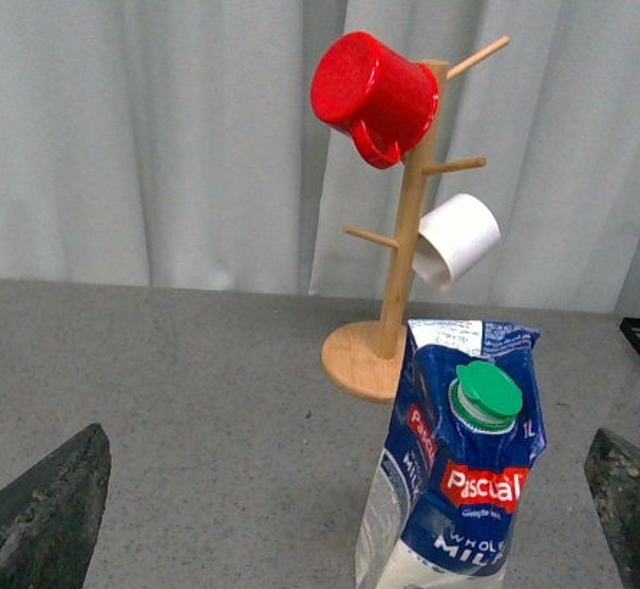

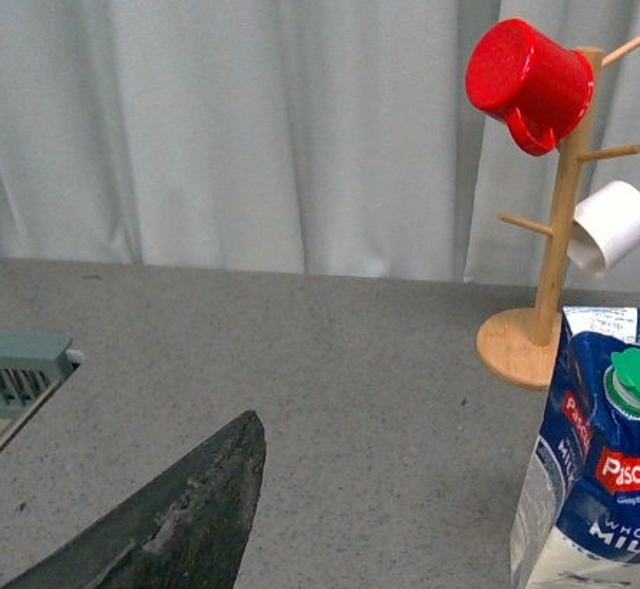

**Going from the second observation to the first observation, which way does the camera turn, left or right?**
Right.

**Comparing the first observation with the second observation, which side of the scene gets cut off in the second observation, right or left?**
Right.

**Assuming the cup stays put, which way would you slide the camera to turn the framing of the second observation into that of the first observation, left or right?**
Right.

